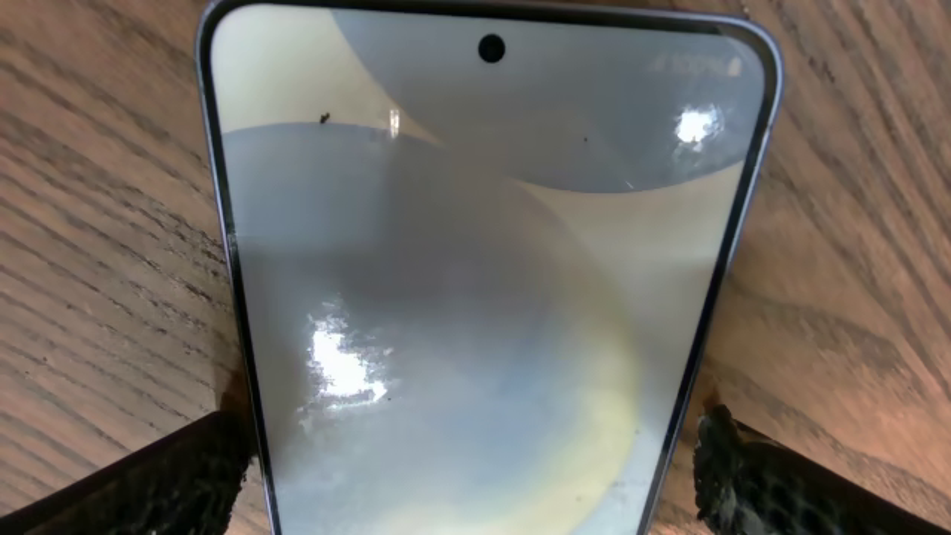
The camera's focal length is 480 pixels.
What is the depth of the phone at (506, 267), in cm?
7.3
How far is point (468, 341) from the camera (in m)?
0.078
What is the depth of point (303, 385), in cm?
8.1
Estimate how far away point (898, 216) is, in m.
0.079
